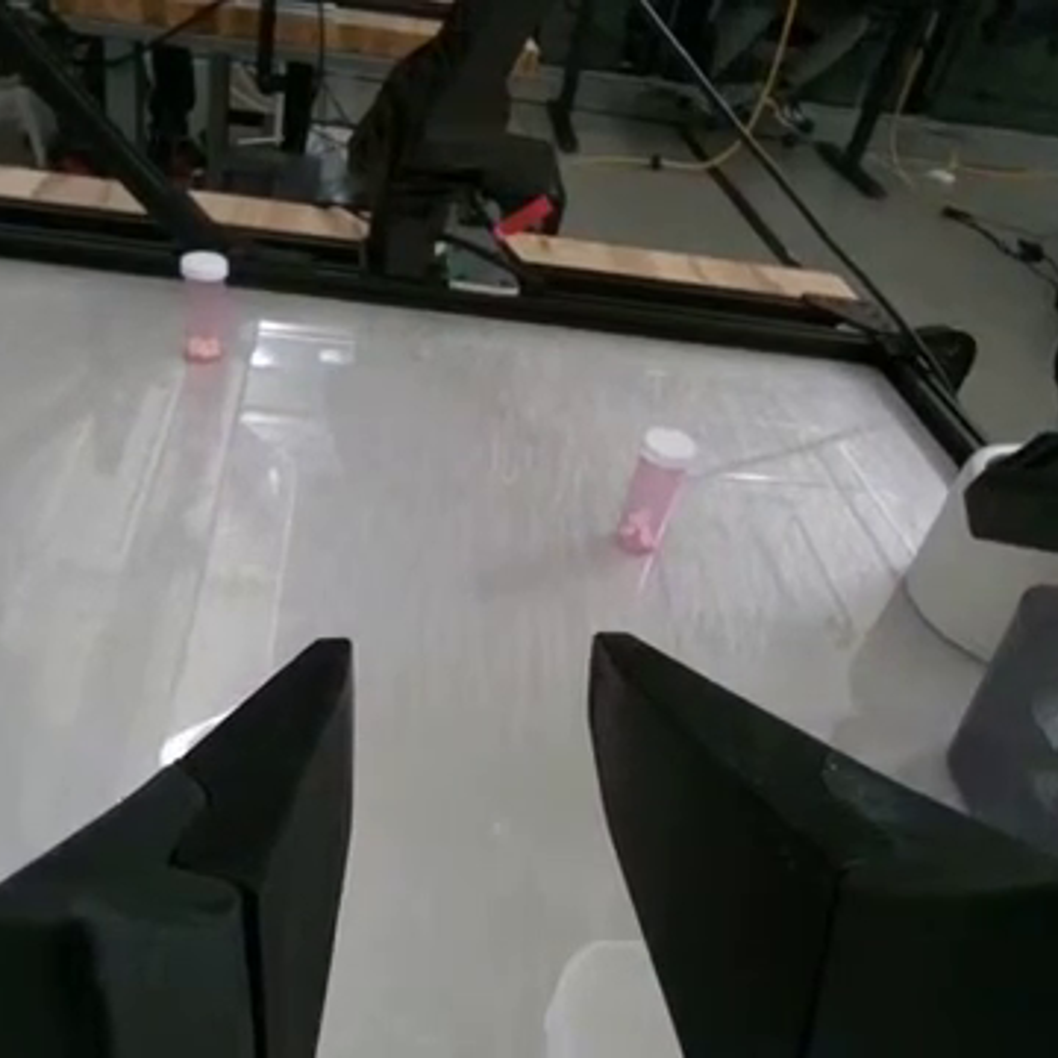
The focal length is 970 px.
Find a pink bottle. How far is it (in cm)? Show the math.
Pixel: (671, 451)
Edges: (637, 550), (675, 429)
Apparent size = sqrt((675 - 637)**2 + (550 - 429)**2) = 127 px
Actual size ~ 6.4 cm
Distance from the camera = focal length * actual size / apparent size = 970 * 6.4 / 127 = 48.9 cm
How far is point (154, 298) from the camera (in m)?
0.65
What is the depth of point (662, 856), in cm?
8.6
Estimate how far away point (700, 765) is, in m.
0.08
